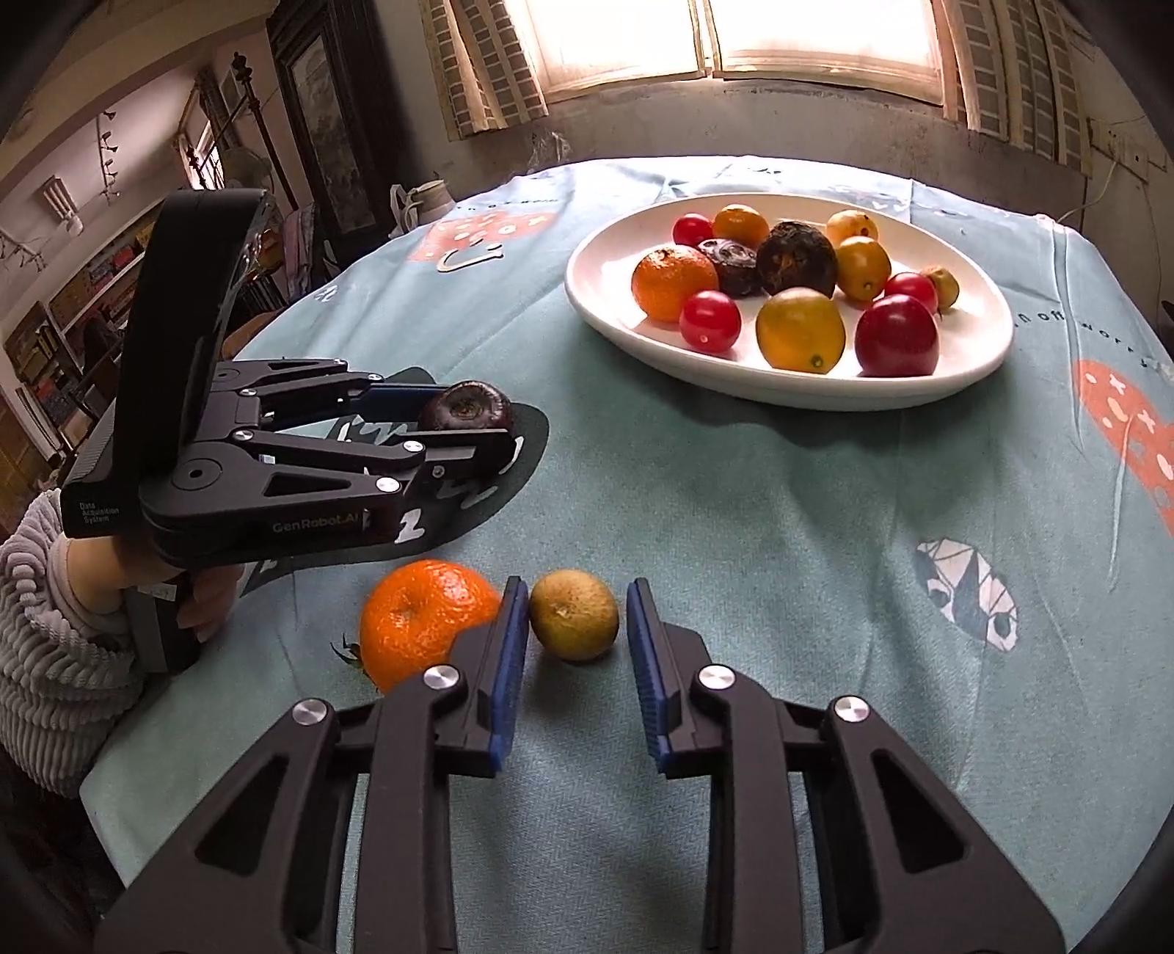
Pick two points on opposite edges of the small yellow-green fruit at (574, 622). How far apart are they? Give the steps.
Real size ≈ 2.6 cm
Edges: (574, 569), (574, 663)
Apparent size = 663 − 569 = 94 px
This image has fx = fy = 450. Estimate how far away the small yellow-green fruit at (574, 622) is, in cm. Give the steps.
Depth = focal length × real size ÷ apparent size = 450 × 2.6 ÷ 94 = 12.4 cm
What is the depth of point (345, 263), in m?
1.606
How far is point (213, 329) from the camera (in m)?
0.084
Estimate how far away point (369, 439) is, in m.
0.224
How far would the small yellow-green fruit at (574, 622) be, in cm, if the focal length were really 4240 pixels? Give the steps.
Depth = focal length × real size ÷ apparent size = 4240 × 2.6 ÷ 94 = 117.3 cm
